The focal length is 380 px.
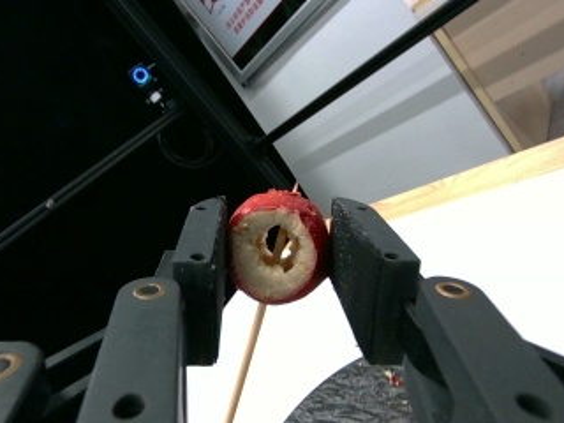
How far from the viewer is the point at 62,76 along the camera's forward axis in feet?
4.234

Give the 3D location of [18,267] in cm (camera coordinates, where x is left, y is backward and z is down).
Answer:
(80.3, -109.5, 17.0)

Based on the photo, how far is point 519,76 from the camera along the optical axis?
130.1 cm

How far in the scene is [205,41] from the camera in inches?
64.49

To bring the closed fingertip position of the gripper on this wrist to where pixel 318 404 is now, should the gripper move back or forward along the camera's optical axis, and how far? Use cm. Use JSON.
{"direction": "forward", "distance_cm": 15.9}

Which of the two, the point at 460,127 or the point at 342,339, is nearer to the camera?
the point at 342,339

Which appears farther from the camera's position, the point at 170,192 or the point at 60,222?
the point at 170,192

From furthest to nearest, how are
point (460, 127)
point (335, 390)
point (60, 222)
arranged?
point (460, 127) > point (60, 222) > point (335, 390)

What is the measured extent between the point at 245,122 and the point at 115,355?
5.397ft

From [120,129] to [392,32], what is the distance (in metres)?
1.027

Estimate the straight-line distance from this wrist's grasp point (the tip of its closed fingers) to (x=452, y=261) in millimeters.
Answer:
268

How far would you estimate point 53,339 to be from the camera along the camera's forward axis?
44.49 inches

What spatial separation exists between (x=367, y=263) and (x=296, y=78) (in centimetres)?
158.8

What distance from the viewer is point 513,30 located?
1.235 meters

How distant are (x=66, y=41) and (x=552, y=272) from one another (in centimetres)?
157.4

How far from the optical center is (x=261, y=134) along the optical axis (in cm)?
165.8

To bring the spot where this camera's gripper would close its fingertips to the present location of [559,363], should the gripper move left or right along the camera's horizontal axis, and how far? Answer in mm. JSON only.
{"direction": "right", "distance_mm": 46}

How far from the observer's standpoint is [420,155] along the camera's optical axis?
5.184 ft

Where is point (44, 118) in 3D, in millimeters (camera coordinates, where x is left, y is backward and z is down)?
(806, -1229, -315)

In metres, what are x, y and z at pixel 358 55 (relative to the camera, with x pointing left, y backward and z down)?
(-0.275, -1.416, -0.568)

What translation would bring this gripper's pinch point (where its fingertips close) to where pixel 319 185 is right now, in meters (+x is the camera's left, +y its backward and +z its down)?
(-0.180, -1.777, -0.131)

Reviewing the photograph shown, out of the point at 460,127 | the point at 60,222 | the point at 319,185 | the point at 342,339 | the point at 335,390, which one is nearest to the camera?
the point at 335,390

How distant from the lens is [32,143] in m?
1.190

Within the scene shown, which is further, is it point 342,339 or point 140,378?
point 342,339

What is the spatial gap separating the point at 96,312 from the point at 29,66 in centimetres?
86.9

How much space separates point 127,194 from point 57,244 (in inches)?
11.78

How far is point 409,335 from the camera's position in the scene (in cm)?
7.3
